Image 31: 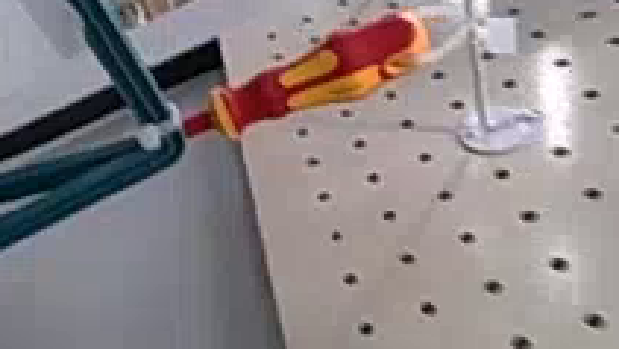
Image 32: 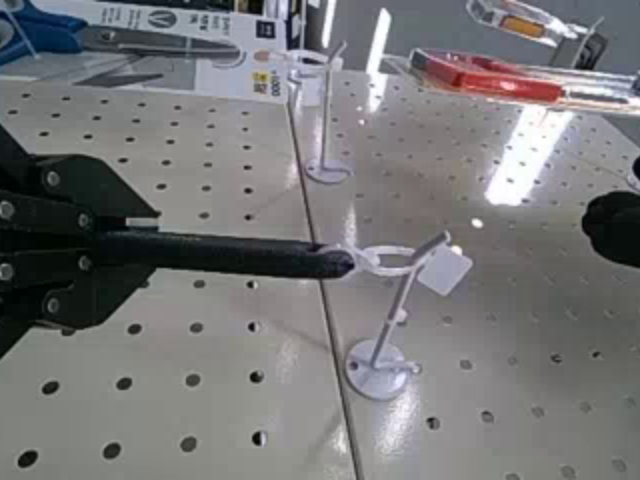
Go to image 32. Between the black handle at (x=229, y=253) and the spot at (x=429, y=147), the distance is 32.1 centimetres.
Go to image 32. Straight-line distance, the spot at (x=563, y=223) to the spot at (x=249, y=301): 26.5 centimetres.
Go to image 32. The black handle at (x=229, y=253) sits 12.2 centimetres from the camera.
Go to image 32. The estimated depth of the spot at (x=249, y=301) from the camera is 23.7 centimetres.
